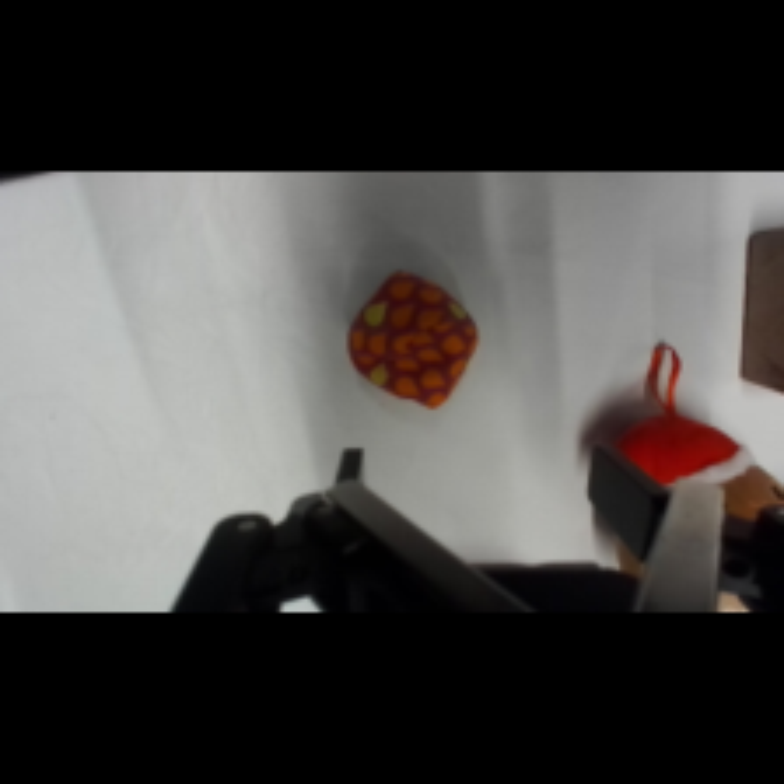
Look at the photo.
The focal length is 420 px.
The ball near <414, 341> — how wide is it in reality? (in meters) Digits only.
0.060
